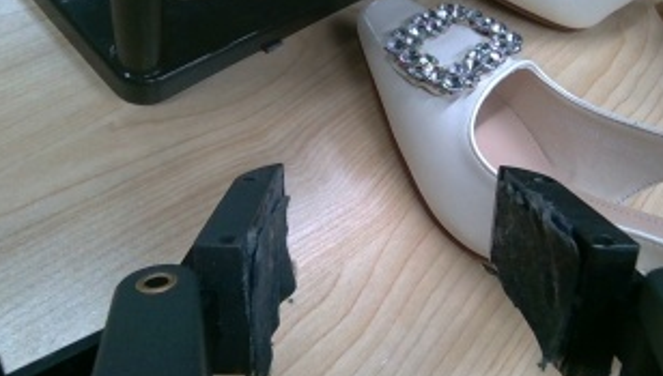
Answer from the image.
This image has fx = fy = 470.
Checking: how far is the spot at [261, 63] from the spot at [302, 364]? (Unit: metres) 0.128
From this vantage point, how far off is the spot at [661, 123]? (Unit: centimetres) 29.2
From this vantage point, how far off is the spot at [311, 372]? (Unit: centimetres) 15.8
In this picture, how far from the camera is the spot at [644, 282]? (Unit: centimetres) 6.9
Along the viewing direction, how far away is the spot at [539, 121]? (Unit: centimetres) 21.6
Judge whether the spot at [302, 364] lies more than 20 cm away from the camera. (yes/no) no
